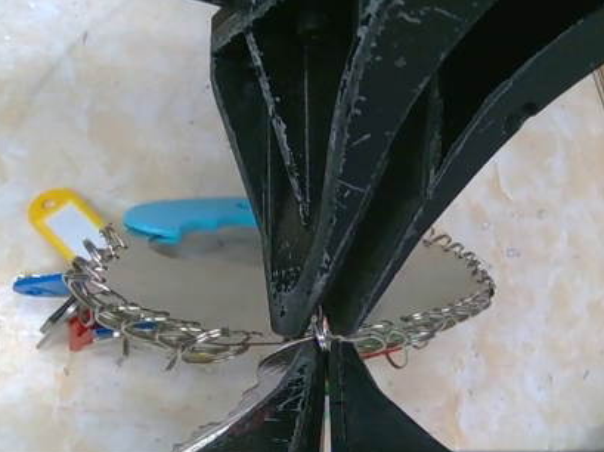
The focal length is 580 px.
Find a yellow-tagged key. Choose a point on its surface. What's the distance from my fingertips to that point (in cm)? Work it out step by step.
Where the fingertips would meet: at (332, 353), depth ~ 14.9 cm
Yellow-tagged key: at (59, 211), depth ~ 24.7 cm
Forward = object depth - fingertip depth = 24.7 - 14.9 = 9.8 cm
Right of the fingertips ~ -11.9 cm
Down from the fingertips ~ -4.7 cm
Straight-line distance = sqrt(forward**2 + right**2 + down**2) = sqrt(9.8**2 + (-11.9)**2 + (-4.7)**2) = 16.1 cm
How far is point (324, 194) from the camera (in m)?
0.13
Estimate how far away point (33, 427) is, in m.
0.23
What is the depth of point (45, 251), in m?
0.25
